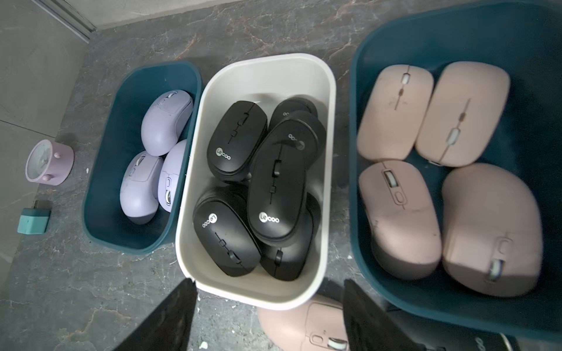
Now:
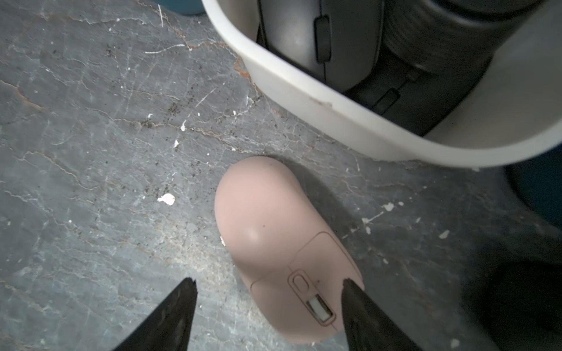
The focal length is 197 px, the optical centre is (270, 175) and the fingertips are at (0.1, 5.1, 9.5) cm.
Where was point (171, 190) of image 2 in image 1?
[204, 339]
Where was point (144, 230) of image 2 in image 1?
out of view
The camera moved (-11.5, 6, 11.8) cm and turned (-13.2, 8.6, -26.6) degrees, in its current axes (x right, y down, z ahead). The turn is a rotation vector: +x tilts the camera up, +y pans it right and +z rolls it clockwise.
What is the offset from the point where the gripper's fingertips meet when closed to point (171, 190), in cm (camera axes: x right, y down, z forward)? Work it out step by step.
Same point in image 1: (204, 339)
Lens distortion: small, but non-square pixels can throw off triangulation
Estimated depth ≈ 14.5 cm
Right of the camera = (x − centre x) × depth ÷ focal length = (171 − 270) × 14.5 ÷ 197 = -7.3 cm
Down from the camera = (y − centre y) × depth ÷ focal length = (190 − 175) × 14.5 ÷ 197 = 1.1 cm
From the fingertips = (right, down, depth) − fingertips = (-7.3, 1.1, 14.5) − (0.1, 5.1, 9.5) = (-7.4, -4.0, 5.0) cm
Would the fingertips close on that exact spot? no
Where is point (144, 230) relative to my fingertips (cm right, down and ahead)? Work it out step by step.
Same point in image 1: out of view, so can't triangulate
Estimated depth ≈ 14.4 cm
Right of the camera ≈ -9.2 cm
Down from the camera ≈ 3.7 cm
From the fingertips = (right, down, depth) − fingertips = (-9.2, 3.7, 14.4) − (0.1, 5.1, 9.5) = (-9.3, -1.4, 4.9) cm
Would the fingertips close on that exact spot? no
